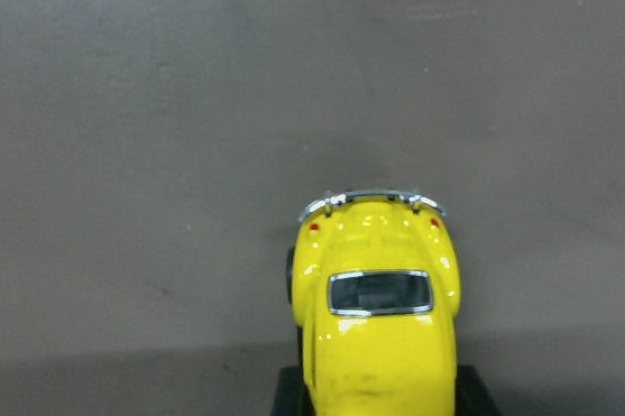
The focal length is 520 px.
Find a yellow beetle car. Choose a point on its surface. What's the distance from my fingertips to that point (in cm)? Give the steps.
Where the fingertips would meet: pixel (378, 399), depth ≈ 16.0 cm
Yellow beetle car: pixel (375, 287), depth ≈ 13.6 cm
Forward = object depth - fingertip depth = 13.6 - 16.0 = -2.4 cm
Right of the fingertips ≈ -0.2 cm
Down from the fingertips ≈ -3.8 cm
Total distance = sqrt(forward^2 + right^2 + down^2) = sqrt((-2.4)^2 + (-0.2)^2 + (-3.8)^2) = 4.5 cm
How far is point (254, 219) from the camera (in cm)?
16.5
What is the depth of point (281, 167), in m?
0.163
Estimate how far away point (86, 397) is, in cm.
17.3
